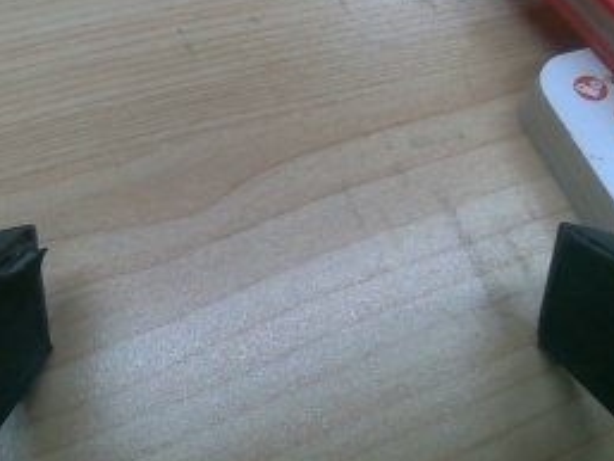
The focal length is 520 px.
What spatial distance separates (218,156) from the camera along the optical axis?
11.4 cm

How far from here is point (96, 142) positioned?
112 millimetres

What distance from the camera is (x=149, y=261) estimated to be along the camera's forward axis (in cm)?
10.2

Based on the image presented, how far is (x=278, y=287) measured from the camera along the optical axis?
0.336ft

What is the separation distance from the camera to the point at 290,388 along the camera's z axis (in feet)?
0.31

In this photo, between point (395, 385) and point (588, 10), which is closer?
point (395, 385)

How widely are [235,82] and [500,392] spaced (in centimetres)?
8.6

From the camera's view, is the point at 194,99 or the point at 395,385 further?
the point at 194,99

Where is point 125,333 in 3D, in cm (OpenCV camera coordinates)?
(-3.5, 2.0, 9.5)

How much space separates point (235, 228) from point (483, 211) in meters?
0.05

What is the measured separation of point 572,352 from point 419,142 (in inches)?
2.11

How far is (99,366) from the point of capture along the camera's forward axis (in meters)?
0.09

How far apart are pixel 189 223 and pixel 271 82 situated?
0.04 metres

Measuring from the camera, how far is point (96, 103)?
0.12 metres

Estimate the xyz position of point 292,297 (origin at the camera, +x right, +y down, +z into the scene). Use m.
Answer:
(-0.003, 0.013, 0.102)

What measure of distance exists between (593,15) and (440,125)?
1.51 inches

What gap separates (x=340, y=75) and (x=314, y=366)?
7.0cm

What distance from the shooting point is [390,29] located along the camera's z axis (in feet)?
0.44

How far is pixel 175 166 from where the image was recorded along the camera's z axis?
0.366ft

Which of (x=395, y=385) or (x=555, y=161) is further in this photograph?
(x=555, y=161)

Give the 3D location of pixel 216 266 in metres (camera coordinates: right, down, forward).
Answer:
(-0.018, 0.007, 0.103)
